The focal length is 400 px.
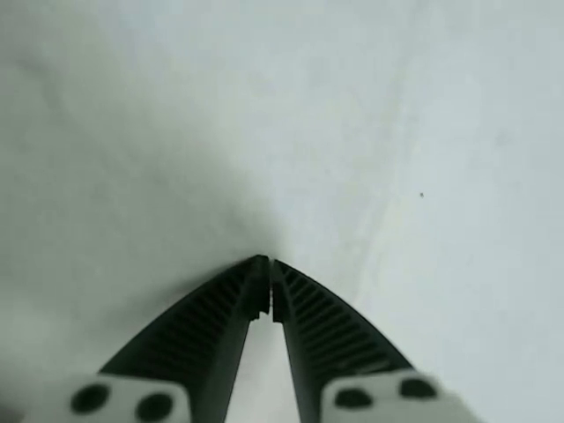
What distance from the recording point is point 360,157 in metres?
0.121

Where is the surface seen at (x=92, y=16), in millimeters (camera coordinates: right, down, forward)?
(-51, -50, 101)

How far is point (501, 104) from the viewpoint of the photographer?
0.127 metres

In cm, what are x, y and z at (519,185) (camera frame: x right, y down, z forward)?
(7.6, -0.9, 13.4)

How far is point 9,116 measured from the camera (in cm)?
10.2

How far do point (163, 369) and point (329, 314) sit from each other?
4.1 centimetres

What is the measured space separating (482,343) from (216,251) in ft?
0.332

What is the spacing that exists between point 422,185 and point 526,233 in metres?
0.044

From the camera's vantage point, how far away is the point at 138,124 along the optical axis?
0.354 feet

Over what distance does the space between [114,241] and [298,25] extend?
8.0 centimetres

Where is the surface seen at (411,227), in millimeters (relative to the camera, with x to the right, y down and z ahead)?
(39, 5, 129)

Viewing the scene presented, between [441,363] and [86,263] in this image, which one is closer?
[86,263]

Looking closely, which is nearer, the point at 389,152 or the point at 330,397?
the point at 330,397

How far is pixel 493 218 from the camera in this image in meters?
0.135

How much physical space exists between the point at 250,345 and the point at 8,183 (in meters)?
0.082

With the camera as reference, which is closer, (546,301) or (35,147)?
(35,147)

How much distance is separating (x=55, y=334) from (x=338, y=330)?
0.267 ft

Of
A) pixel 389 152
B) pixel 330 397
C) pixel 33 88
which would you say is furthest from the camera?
pixel 389 152

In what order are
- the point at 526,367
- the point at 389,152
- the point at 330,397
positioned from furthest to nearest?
the point at 526,367 → the point at 389,152 → the point at 330,397

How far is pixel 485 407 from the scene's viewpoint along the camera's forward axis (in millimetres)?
150

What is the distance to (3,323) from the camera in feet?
0.363

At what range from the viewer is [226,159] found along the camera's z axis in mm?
114

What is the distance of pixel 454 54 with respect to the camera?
0.396ft
